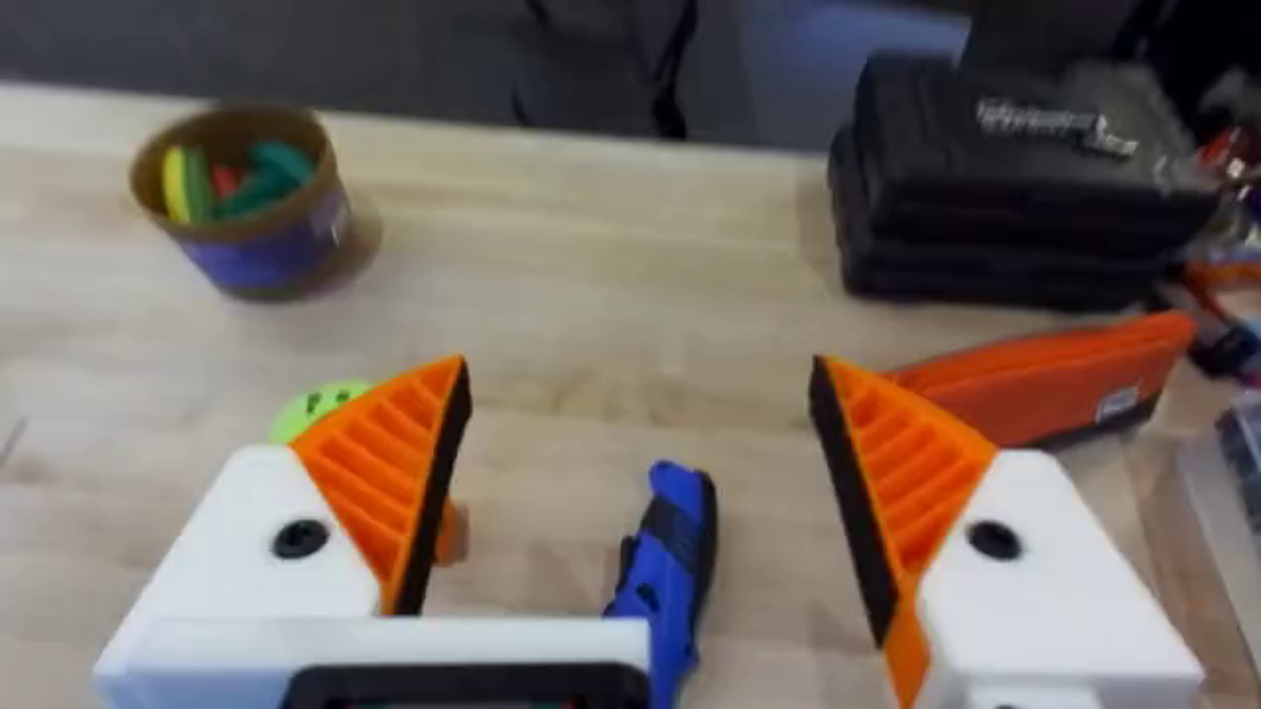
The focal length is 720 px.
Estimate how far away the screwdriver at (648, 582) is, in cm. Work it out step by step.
Actual span ≈ 5.0 cm
Endpoints: (618, 577), (705, 593)
Span in pixels = √((705 − 618)² + (593 − 577)²) = 88 px
Depth = focal length × actual span / span in pixels = 720 × 5.0 / 88 = 40.9 cm
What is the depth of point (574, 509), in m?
0.466
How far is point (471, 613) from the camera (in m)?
0.428
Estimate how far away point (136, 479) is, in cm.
47.2
